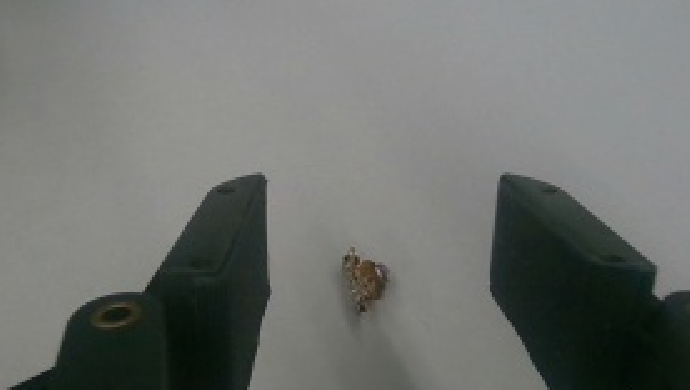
closer to viewer the tiny gold-brown trinket @ x=366, y=281 vs pixel x=608, y=78 ... The tiny gold-brown trinket @ x=366, y=281.
pixel x=608, y=158 depth estimate ... 17.2 centimeters.
depth reading for pixel x=546, y=243 ... 8.4 centimeters.
